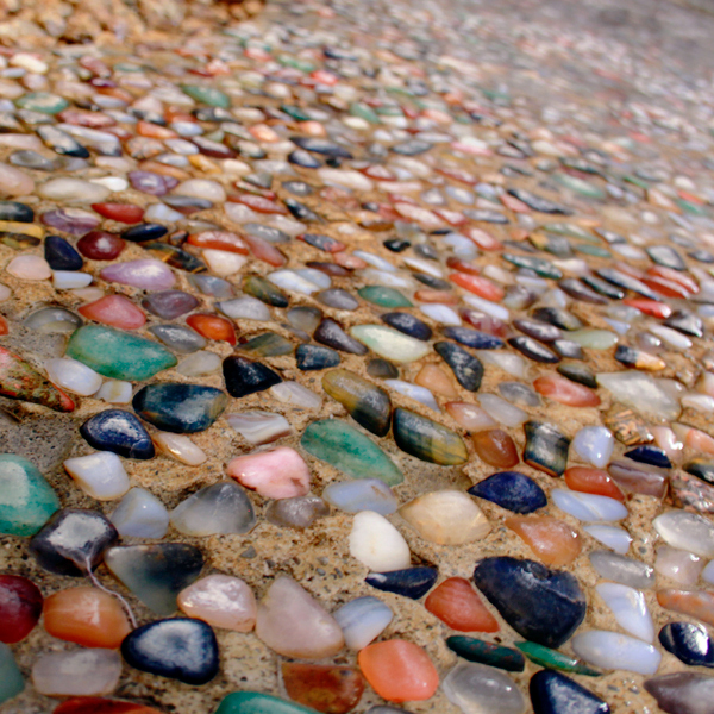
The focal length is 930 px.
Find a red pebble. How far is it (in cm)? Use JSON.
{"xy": [101, 707], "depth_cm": 19.6}
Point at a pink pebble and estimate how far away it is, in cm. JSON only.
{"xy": [273, 473], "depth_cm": 25.0}
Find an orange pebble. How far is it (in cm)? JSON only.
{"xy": [86, 618], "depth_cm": 20.9}
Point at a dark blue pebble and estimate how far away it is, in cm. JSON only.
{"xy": [532, 597], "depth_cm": 23.5}
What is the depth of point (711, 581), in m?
0.25
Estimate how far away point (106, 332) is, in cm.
27.5
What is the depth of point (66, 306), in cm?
28.3
